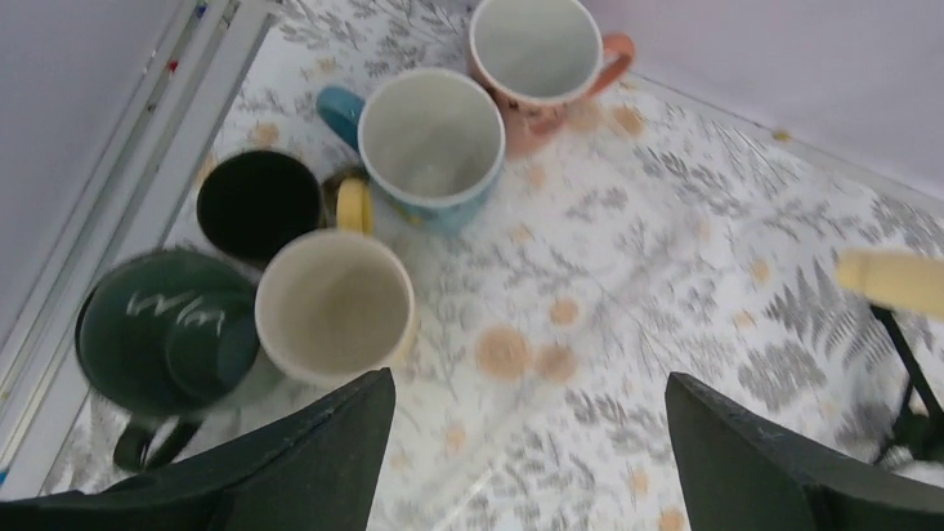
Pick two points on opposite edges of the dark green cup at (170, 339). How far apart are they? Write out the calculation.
Actual size ≈ 9.3 cm
Edge pixels: (141, 257), (201, 422)
Size in pixels = √((201 - 141)² + (422 - 257)²) = 176 px
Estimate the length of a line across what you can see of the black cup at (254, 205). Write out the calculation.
Actual size ≈ 6.7 cm
Edge pixels: (208, 237), (307, 169)
Size in pixels = √((307 - 208)² + (237 - 169)²) = 120 px
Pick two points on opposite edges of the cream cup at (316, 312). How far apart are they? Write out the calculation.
Actual size ≈ 8.2 cm
Edge pixels: (257, 336), (409, 277)
Size in pixels = √((409 - 257)² + (336 - 277)²) = 163 px
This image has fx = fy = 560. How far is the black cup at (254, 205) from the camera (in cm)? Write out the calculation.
Distance from the camera = focal length · actual size / size in pixels = 560 · 6.7 / 120 = 31.3 cm
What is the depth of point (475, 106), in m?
0.325
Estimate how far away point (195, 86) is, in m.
0.406
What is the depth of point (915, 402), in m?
0.445
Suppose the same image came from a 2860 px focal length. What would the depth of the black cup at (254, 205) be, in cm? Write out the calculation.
Distance from the camera = focal length · actual size / size in pixels = 2860 · 6.7 / 120 = 159.7 cm
